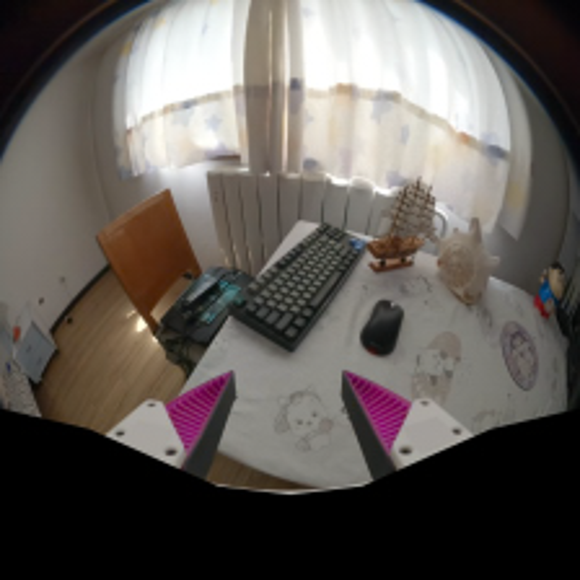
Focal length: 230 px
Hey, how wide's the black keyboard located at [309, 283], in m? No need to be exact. I'd estimate 0.13 m.
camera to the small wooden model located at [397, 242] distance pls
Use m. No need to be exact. About 0.46 m.
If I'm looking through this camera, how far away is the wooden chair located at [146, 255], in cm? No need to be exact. Close to 65 cm.
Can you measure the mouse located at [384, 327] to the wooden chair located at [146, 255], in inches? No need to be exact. I'd say 29 in.
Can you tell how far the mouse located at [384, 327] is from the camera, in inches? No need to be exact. Roughly 14 in from the viewpoint.
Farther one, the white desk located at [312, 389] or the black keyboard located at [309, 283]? The black keyboard is the more distant one.
